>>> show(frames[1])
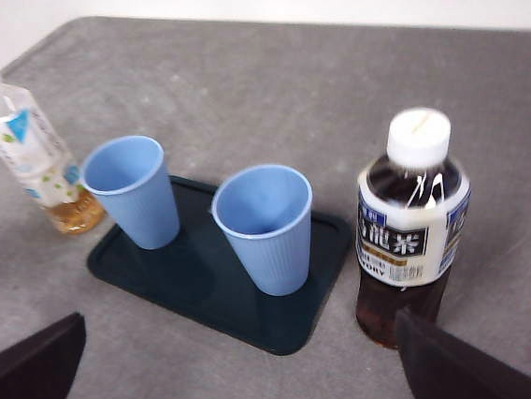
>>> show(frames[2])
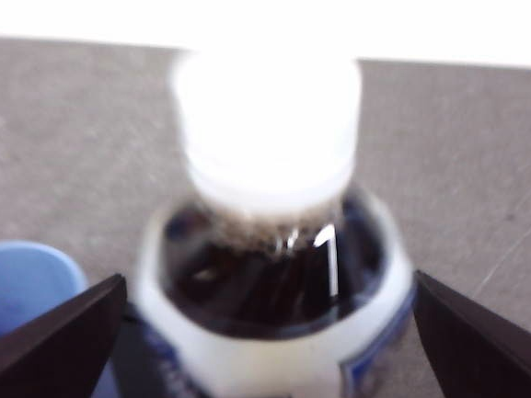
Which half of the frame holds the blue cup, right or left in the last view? Left.
